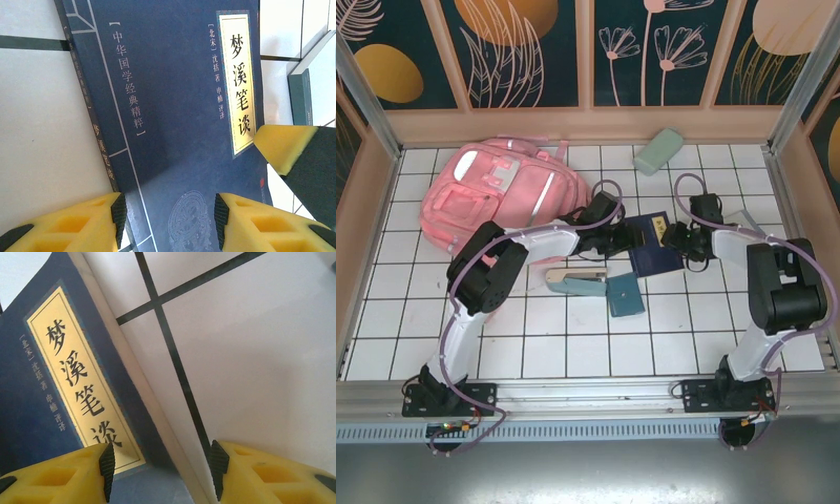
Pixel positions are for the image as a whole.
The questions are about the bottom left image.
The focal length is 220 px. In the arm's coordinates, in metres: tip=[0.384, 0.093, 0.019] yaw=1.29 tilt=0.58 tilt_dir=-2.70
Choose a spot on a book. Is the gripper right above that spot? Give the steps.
Book: pixel (47, 393)
Spot straight below the gripper: (163, 453)
Error right in the image ≈ -0.065 m
Error up in the image ≈ 0.024 m
Image right, in the arm's axes = (cos(yaw), sin(yaw)) = (cos(1.29), sin(1.29)) = (0.277, 0.961)
Image up, in the arm's axes = (-sin(yaw), cos(yaw)) = (-0.961, 0.277)
Move = error right × image right + error up × image up = -0.065 × (0.277, 0.961) + 0.024 × (-0.961, 0.277) = (-0.041, -0.056) m
Goal = tip + move = (0.384, 0.093) + (-0.041, -0.056) = (0.343, 0.037) m
Distance to move = √((-0.041)² + (-0.056)²) = 0.069 m
Lined up (within 0.02 m)? 0.069 ≥ 0.02, so no
